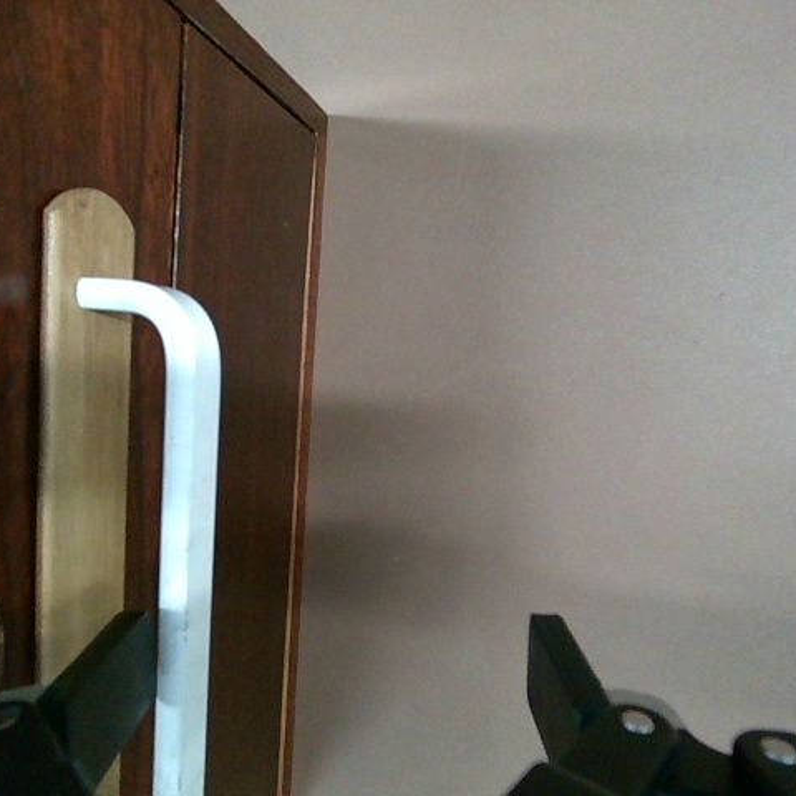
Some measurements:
<question>In the end effector frame, what up/down move lines me up with the white bar located at (188,529)? (Unit: inches)</question>
<answer>It's 1.4 in up.</answer>
<question>teleop check: sideways distance from claw to the white bar located at (188,529)? (Unit: inches)</question>
<answer>1.3 in left or so.</answer>
